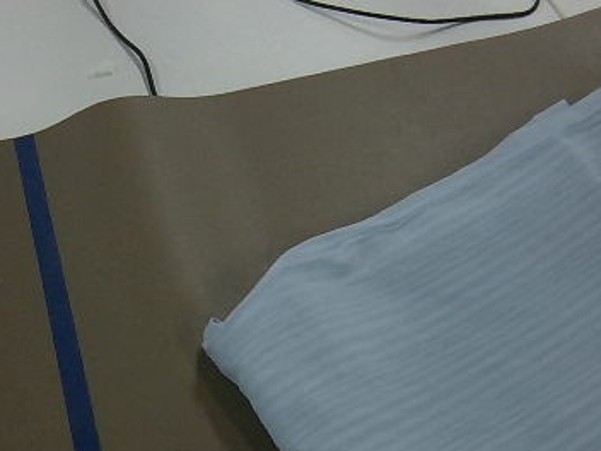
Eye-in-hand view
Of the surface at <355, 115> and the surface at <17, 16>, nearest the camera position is the surface at <355, 115>.
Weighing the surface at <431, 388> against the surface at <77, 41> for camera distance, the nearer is the surface at <431, 388>.
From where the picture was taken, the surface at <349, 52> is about 23.9 in away.
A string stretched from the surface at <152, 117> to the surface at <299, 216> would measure 3.6 in.
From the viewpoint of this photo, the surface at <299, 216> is 14.7 in away.
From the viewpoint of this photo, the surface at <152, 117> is 15.7 in away.
